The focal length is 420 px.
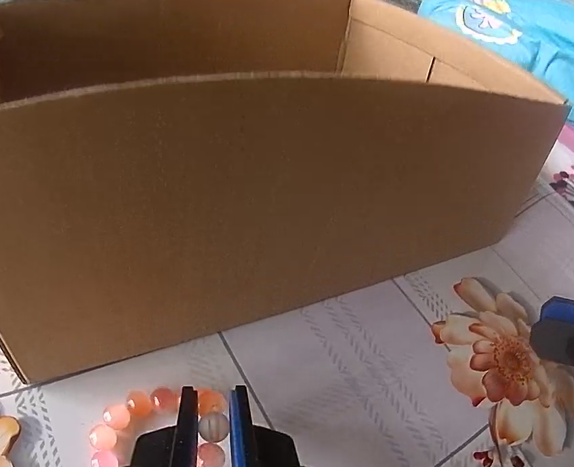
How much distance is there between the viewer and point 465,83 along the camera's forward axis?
0.272m

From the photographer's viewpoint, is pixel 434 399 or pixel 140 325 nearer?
pixel 140 325

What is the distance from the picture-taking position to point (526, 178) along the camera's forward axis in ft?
0.739

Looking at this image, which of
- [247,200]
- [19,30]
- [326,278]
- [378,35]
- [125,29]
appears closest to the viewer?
[247,200]

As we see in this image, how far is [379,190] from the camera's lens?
156mm

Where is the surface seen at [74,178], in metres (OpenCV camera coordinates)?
(-0.051, -0.015, 0.092)

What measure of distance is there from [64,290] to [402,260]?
16.1cm

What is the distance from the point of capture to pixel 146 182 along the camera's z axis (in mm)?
103

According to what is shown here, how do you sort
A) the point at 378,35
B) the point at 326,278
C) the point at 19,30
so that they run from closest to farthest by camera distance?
the point at 326,278, the point at 19,30, the point at 378,35

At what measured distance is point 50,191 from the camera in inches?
3.55

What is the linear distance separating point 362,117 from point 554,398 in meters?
0.181

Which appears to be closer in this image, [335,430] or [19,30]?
[335,430]

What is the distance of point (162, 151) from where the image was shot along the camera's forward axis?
0.328 feet

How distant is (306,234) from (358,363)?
2.56 inches

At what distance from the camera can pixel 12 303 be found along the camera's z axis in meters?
0.105

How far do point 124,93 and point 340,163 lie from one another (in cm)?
7.4

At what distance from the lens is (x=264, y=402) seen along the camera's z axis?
6.00 inches

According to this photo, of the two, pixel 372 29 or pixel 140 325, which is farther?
pixel 372 29

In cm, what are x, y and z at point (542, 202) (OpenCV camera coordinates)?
(22.1, -3.5, 31.0)

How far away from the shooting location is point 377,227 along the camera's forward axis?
6.86 inches

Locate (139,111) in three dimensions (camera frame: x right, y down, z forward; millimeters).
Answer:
(-33, -29, 89)

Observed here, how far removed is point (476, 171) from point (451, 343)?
0.278 feet
